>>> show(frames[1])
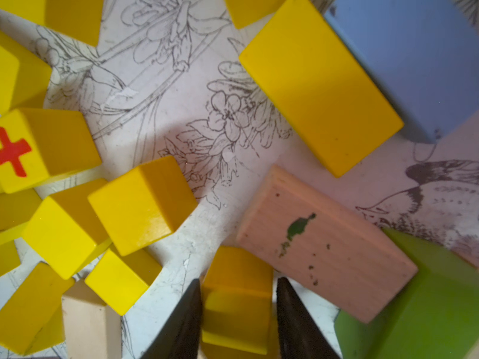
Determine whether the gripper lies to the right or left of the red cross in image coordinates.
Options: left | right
right

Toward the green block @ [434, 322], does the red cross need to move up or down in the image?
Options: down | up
down

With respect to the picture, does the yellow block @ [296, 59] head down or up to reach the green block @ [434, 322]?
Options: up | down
down

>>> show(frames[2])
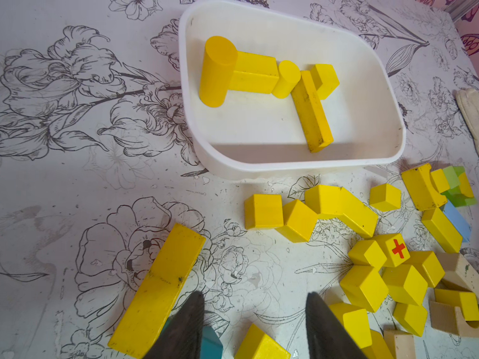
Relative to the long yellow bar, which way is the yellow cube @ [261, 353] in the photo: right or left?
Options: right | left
right

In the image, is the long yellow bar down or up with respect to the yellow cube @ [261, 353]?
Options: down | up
up

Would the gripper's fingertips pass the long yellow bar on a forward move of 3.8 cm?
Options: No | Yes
No

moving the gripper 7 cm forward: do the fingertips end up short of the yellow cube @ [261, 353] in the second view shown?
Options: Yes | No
No

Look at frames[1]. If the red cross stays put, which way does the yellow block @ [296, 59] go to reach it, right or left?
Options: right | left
left

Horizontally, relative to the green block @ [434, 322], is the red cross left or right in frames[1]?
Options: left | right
left

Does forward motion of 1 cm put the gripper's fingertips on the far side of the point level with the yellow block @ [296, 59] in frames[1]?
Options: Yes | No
No

